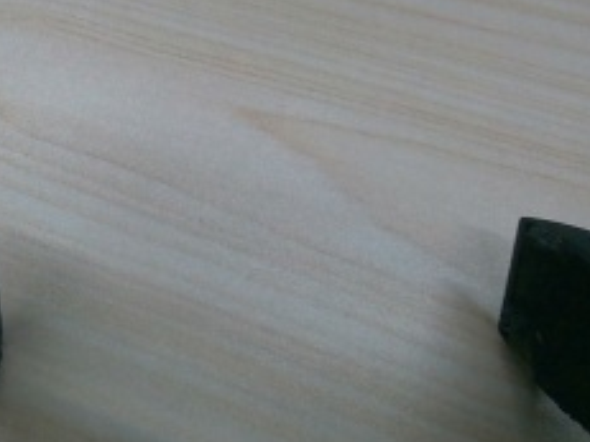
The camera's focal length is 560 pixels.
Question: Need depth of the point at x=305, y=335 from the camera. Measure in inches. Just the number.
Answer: 3.9

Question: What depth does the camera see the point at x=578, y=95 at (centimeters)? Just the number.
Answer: 13.4

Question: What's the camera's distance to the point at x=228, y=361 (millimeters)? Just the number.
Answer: 96

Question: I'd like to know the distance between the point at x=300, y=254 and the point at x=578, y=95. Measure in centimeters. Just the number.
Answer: 7.5

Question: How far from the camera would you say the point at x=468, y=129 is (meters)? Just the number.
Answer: 0.126

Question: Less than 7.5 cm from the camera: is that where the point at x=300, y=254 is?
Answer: No

